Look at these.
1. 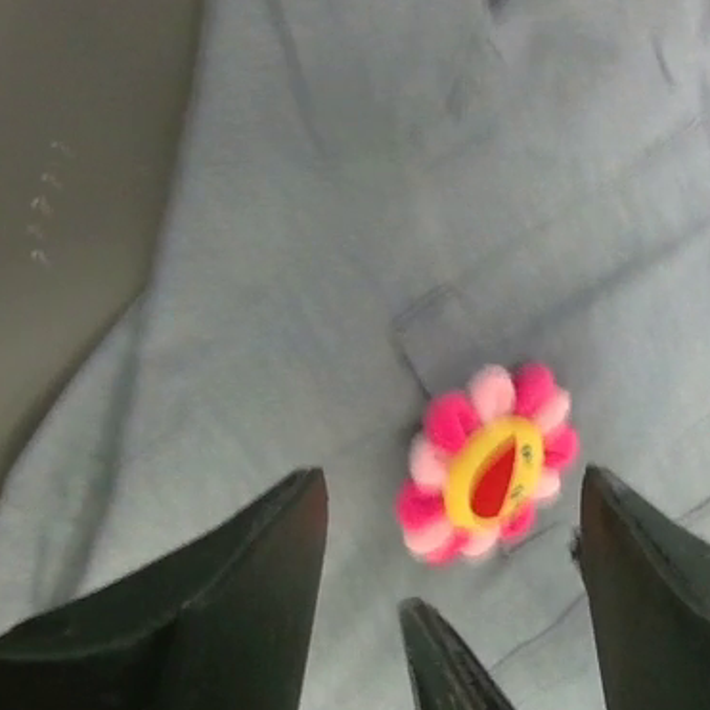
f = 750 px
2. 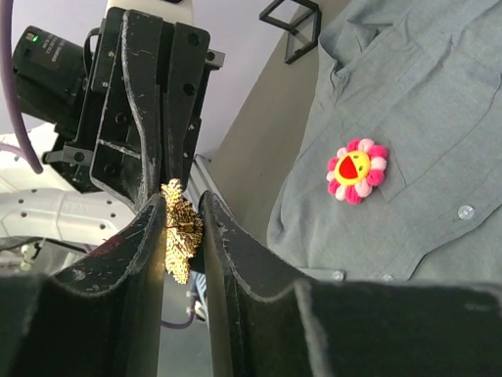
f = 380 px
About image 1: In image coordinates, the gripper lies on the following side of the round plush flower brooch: left.
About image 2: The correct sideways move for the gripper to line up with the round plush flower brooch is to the right.
